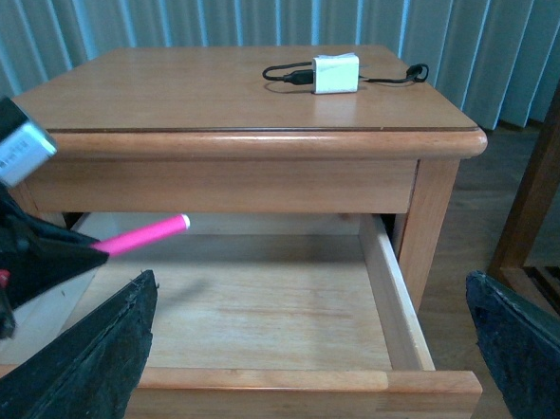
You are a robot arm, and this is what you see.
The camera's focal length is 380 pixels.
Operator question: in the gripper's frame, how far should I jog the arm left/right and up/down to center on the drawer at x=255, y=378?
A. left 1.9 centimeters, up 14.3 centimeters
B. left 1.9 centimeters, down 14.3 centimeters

B

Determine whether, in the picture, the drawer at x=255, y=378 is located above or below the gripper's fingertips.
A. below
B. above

A

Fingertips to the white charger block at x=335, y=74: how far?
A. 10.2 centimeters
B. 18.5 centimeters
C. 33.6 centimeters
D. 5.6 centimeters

C

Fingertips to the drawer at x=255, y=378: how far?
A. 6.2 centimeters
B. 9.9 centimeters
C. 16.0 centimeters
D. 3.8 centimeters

C

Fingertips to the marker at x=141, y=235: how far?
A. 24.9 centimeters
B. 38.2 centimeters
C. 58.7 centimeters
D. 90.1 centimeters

A

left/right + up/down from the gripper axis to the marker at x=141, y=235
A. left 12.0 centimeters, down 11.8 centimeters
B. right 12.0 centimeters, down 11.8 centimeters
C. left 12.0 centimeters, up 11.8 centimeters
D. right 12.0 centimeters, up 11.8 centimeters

A

